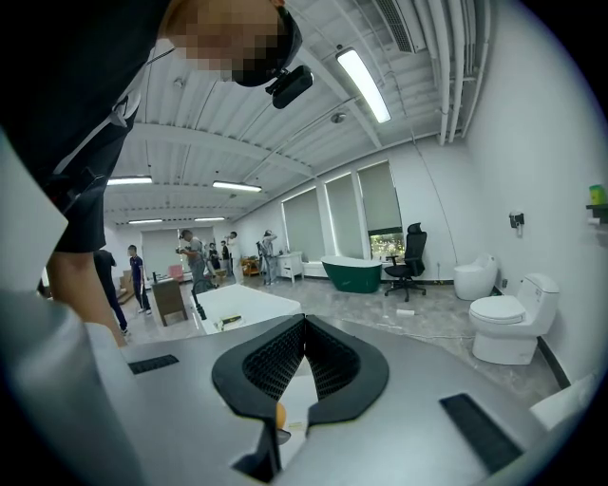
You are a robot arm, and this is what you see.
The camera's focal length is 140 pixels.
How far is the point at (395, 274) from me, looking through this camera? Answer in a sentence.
The scene depth at the point at (395, 274) is 1.93 meters.
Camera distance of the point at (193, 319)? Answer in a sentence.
The range from the camera to the point at (193, 319) is 1.96 meters.
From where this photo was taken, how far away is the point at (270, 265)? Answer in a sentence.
Relative to the camera, the point at (270, 265) sits at a depth of 3.88 meters.
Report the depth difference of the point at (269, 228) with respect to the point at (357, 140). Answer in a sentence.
Taking the point at (357, 140) as the reference, the point at (269, 228) is farther away by 2.72 meters.
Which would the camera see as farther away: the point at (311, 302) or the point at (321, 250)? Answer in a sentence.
Out of the point at (311, 302) and the point at (321, 250), the one further from the camera is the point at (321, 250).
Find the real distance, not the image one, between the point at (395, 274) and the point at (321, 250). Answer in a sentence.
The 3D distance between the point at (395, 274) and the point at (321, 250) comes to 2.06 meters.
